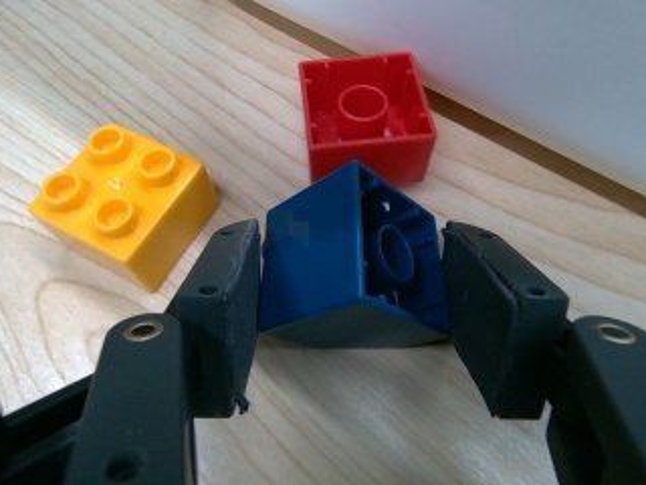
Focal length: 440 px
Find the depth of the point at [112, 168]. Roughly is fine.
Answer:
approximately 11 cm
Need the closer of the point at [87, 298] and the point at [21, 429] to the camera.
Answer:
the point at [21, 429]
What is the distance between the camera and the point at [392, 87]? Roughly is fine.
Answer:
approximately 12 cm
